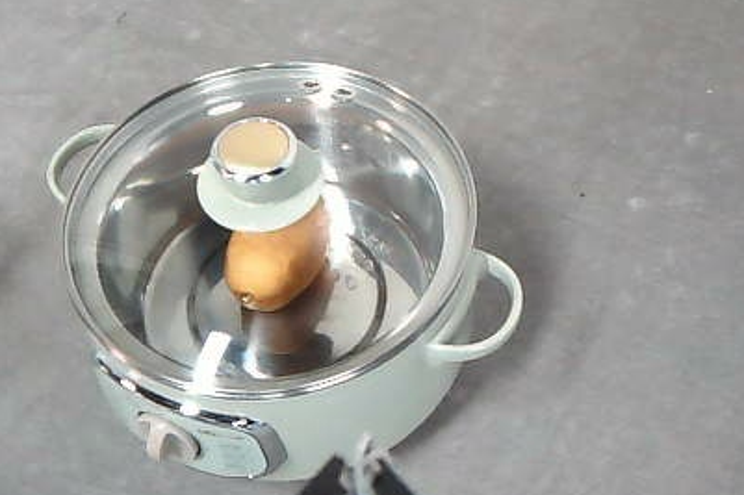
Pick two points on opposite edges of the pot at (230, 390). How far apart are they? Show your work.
Real span ≈ 23.0 cm
Edge pixels: (96, 347), (472, 185)
Apparent span = √((472 - 96)² + (347 - 185)²) = 409 px
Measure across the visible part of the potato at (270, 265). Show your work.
Real span ≈ 6.8 cm
Edge pixels: (226, 281), (328, 245)
Apparent span = √((328 - 226)² + (281 - 245)²) = 108 px
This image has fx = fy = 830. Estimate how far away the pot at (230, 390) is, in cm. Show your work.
Distance = focal length · real span / apparent span = 830 · 23.0 / 409 = 46.7 cm
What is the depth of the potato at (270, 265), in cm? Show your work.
Distance = focal length · real span / apparent span = 830 · 6.8 / 108 = 52.3 cm
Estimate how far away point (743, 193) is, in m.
0.646
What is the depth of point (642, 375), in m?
0.571
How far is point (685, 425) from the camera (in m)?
0.551
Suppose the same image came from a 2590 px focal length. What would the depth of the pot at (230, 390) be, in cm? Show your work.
Distance = focal length · real span / apparent span = 2590 · 23.0 / 409 = 145.6 cm
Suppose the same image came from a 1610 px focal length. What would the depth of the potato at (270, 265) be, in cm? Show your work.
Distance = focal length · real span / apparent span = 1610 · 6.8 / 108 = 101.4 cm
